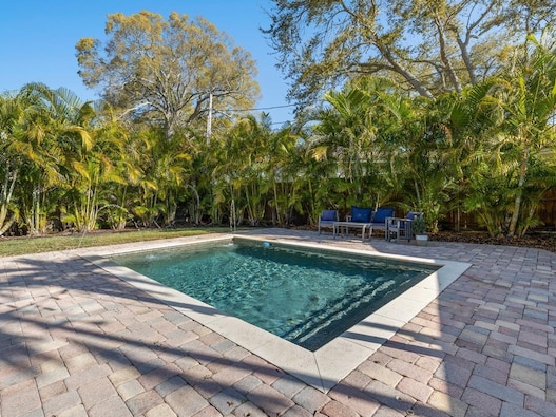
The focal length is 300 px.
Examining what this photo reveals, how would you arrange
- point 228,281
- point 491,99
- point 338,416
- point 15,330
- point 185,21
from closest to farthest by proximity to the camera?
point 338,416
point 15,330
point 228,281
point 491,99
point 185,21

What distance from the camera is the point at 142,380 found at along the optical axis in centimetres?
208

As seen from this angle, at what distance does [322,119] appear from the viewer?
32.2 ft

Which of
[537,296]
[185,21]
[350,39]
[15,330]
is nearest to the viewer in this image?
[15,330]

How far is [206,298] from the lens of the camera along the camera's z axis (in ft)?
14.8

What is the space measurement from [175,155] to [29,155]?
500 centimetres

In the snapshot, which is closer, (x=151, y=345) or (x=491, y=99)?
(x=151, y=345)

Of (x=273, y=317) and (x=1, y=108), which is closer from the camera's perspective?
(x=273, y=317)

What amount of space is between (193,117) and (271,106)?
6.42m

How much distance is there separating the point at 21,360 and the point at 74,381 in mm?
664

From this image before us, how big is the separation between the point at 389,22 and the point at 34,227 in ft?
52.2

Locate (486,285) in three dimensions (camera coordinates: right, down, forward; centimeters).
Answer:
(285, 105, 422)

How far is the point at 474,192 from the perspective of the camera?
317 inches

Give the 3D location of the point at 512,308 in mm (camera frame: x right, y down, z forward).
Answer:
(2551, 1090, 3388)

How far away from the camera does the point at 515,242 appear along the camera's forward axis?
25.2 feet

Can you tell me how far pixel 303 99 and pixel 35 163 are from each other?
11.6 metres

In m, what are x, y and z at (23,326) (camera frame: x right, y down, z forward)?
(-2.52, 1.17, 2.92)

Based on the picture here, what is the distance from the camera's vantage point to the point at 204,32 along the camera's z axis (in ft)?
67.9

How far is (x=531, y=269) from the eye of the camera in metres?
5.09

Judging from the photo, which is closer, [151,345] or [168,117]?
[151,345]

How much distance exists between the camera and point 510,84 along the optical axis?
23.4 feet

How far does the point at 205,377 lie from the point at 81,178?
9.33 metres

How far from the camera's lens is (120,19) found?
19.0 meters
